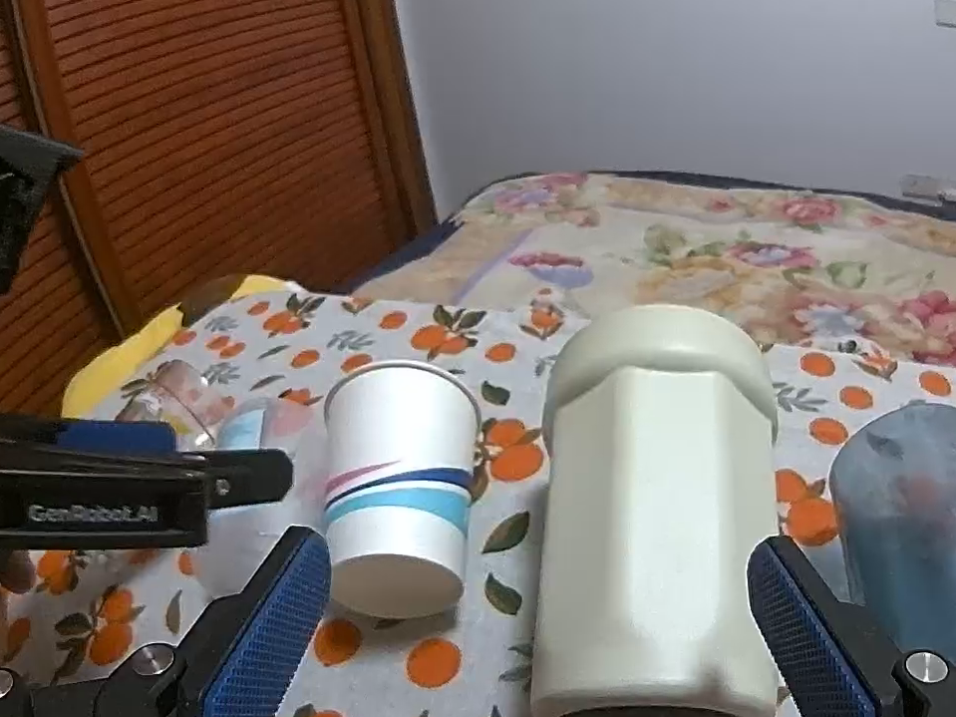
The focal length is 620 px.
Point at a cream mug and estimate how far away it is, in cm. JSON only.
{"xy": [655, 526], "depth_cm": 15.7}
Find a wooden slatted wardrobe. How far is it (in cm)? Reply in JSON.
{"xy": [107, 58], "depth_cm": 61.8}
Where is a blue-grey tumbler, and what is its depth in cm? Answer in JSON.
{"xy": [935, 537], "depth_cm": 15.5}
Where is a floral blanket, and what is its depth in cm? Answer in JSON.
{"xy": [805, 266], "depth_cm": 95.6}
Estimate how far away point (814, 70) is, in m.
1.655
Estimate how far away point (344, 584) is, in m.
0.201
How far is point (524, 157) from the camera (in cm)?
221.5
